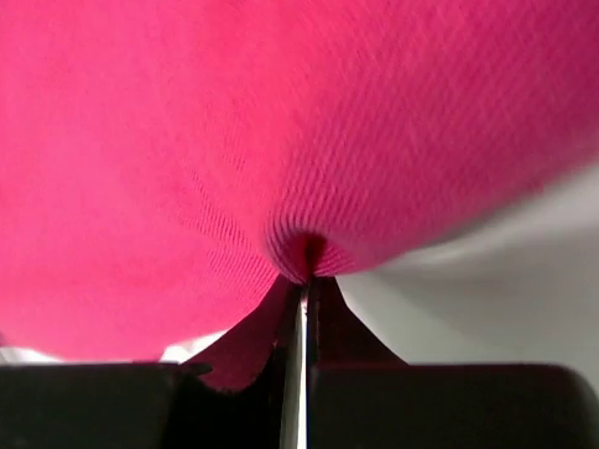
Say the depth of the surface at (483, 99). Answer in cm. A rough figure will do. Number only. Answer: 10
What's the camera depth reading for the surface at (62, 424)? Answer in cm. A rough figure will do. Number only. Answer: 3
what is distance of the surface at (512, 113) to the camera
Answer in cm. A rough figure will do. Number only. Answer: 10
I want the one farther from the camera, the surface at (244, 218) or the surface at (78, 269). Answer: surface at (78, 269)
